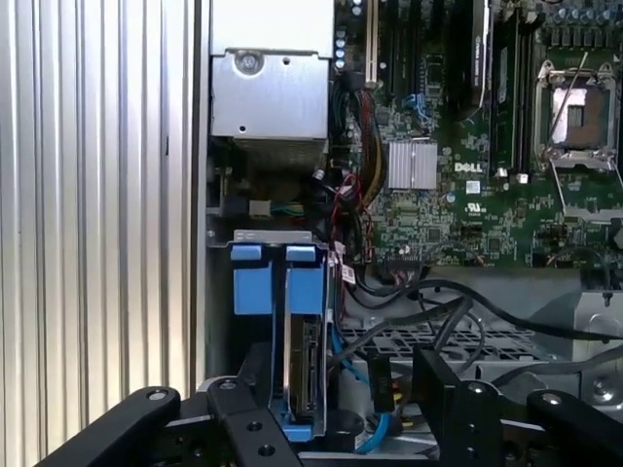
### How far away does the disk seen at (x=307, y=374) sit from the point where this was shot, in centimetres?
From where the picture was taken, the disk seen at (x=307, y=374) is about 22.7 centimetres away.

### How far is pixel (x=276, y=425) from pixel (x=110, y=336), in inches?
In the real scene, pixel (x=276, y=425) and pixel (x=110, y=336) are separated by 13.2 inches, point to point.

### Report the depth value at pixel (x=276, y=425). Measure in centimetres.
The camera is separated from pixel (x=276, y=425) by 9.1 centimetres.

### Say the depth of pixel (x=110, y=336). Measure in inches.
In this image, the depth of pixel (x=110, y=336) is roughly 14.4 inches.

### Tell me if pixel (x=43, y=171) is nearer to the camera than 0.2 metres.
No.

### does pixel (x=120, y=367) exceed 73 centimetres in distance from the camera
No.

